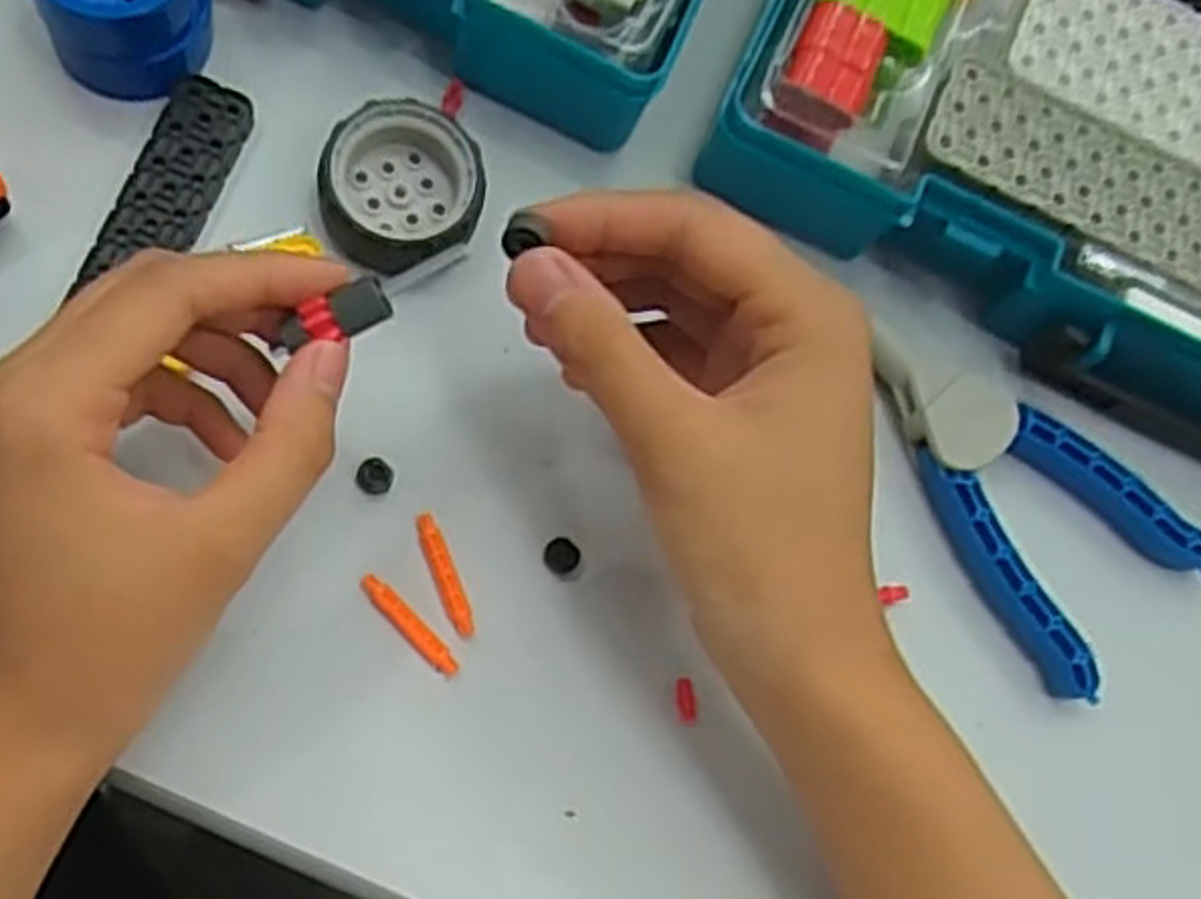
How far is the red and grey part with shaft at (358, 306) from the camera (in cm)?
29.0
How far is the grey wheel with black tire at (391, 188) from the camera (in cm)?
35.9
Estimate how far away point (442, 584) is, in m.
0.339
